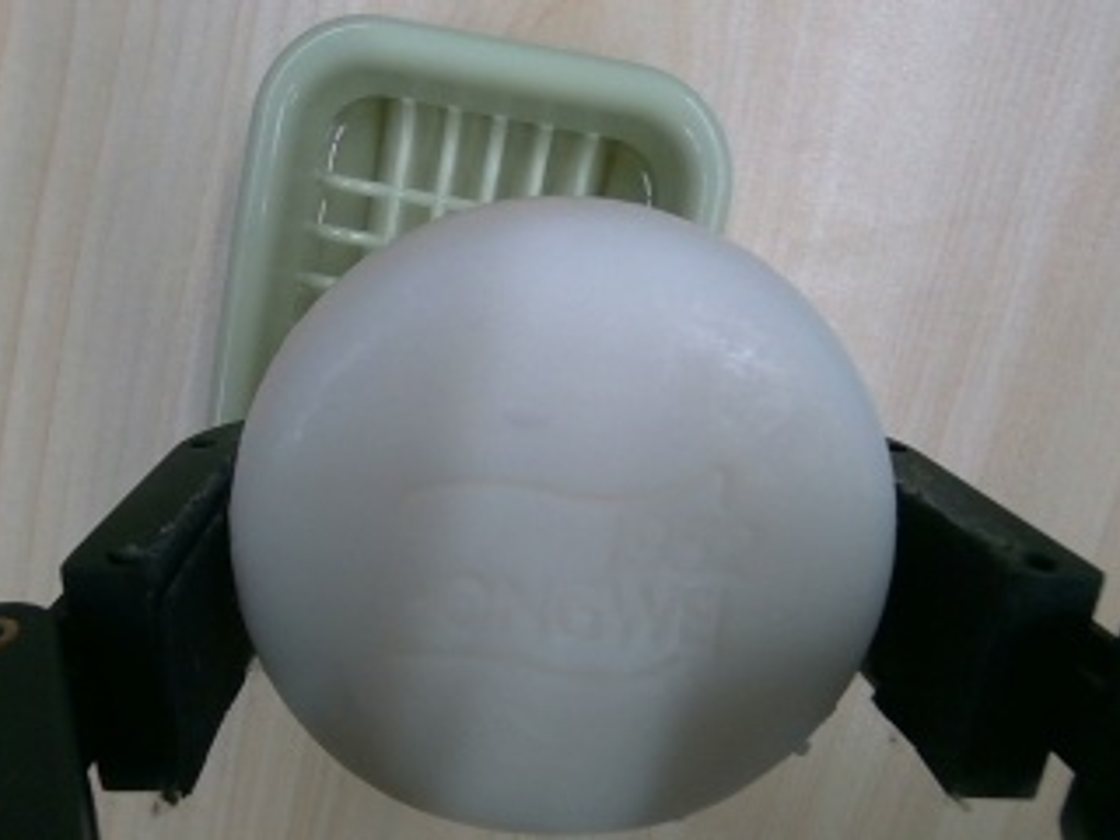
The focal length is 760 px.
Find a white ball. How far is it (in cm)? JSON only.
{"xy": [565, 512], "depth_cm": 6.7}
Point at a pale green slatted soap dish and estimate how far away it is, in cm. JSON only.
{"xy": [421, 120], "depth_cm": 14.3}
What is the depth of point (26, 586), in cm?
17.8
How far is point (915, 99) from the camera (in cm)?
15.8
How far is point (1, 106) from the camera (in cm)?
16.3
